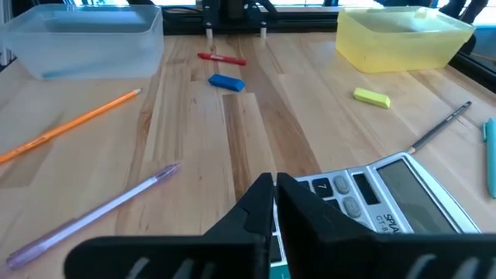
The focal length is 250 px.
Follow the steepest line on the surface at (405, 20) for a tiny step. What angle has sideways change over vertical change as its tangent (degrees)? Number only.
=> 21
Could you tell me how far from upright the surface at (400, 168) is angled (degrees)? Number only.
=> 60
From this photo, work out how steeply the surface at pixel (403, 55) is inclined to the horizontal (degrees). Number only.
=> 86
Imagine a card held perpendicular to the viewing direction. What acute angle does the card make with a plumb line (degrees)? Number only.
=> 43
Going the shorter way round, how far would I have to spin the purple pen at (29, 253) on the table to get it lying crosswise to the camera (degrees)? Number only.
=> 44
